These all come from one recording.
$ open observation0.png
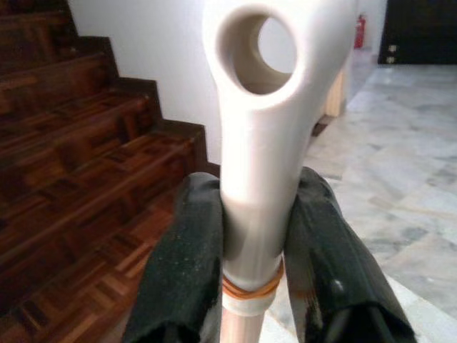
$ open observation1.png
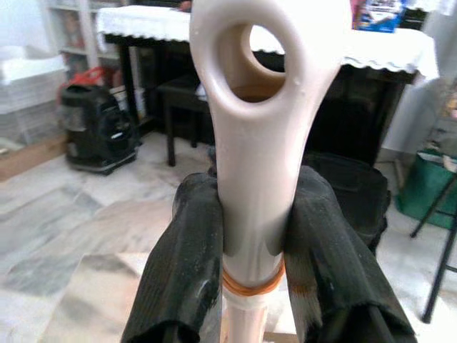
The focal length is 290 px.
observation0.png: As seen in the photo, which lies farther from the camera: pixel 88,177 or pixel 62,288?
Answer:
pixel 88,177
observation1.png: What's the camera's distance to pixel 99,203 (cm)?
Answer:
119.9
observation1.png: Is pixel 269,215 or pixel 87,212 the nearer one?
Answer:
pixel 269,215
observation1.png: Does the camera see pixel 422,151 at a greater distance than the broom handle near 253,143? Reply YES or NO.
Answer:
YES
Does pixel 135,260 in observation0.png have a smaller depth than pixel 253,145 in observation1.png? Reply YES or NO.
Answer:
NO
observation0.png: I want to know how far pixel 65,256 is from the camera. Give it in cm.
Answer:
81.5
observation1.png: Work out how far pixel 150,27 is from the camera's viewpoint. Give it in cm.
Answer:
122.8
